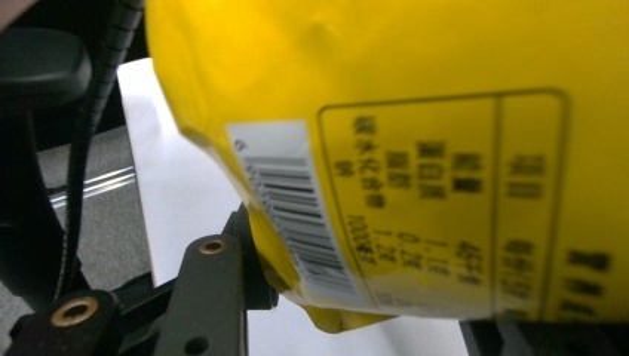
**Question:** What's the depth of the barcode @ <295, 209> in this frame?
**Answer:** 2.2 inches

**Question:** Would the spot at pixel <63, 73> be more than 5.6 inches from the camera in this shot?
**Answer:** yes

**Question:** Camera-to-spot at pixel <168, 190> range?
**Answer:** 8.6 inches

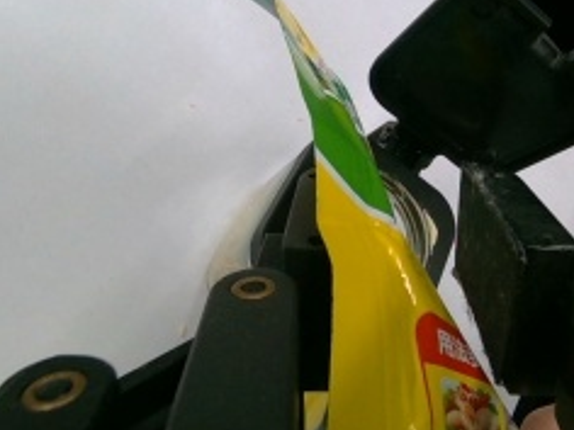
**Question:** What's the depth of the yellow snack bag @ <373, 309> in this frame?
**Answer:** 3.1 inches

**Question:** Would the spot at pixel <122, 86> be more than 8 inches from the camera in this shot?
**Answer:** yes

**Question:** Camera-to-spot at pixel <183, 134> range?
**Answer:** 10.8 inches

